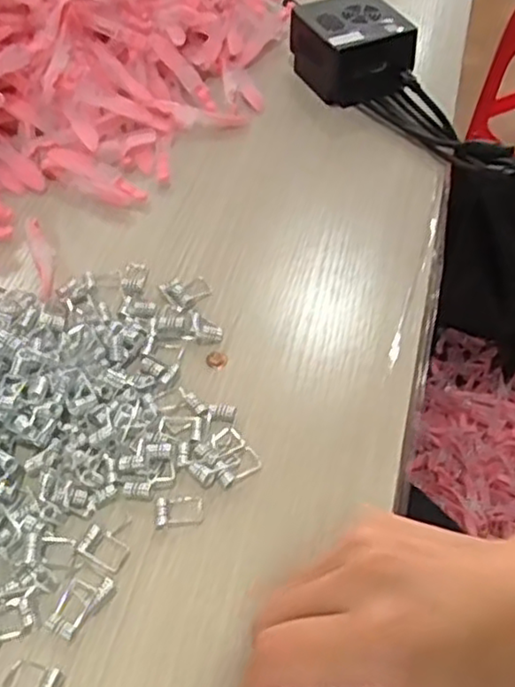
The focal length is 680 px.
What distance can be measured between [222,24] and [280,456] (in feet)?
1.288

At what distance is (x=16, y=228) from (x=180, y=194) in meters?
0.110

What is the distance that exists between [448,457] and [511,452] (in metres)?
0.098

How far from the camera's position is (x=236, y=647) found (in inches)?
11.05

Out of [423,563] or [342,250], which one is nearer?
[423,563]

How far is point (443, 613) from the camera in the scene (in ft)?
0.705

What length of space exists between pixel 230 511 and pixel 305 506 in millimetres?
36

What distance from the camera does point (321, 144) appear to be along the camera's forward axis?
1.689 feet

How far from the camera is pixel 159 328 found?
38.9cm

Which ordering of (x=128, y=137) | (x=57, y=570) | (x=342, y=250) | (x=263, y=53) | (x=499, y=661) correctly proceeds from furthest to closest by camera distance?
(x=263, y=53)
(x=128, y=137)
(x=342, y=250)
(x=57, y=570)
(x=499, y=661)

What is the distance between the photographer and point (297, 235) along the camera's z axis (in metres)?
0.450

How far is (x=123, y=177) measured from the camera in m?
0.473

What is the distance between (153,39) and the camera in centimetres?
52.7

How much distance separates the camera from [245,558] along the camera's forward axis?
306 mm

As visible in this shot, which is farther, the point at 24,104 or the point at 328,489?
the point at 24,104

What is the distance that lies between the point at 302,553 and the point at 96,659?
97mm

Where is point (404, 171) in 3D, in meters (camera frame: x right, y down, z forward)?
(0.108, -0.125, 0.493)

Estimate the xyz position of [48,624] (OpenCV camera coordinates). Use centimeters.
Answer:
(-8.8, 11.8, 28.8)

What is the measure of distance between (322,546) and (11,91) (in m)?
0.395

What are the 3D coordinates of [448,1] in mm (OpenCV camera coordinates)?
(180, -320, 634)

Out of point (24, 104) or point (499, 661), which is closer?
point (499, 661)

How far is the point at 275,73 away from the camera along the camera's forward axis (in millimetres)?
570

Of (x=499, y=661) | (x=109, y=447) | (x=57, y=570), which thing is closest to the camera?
(x=499, y=661)
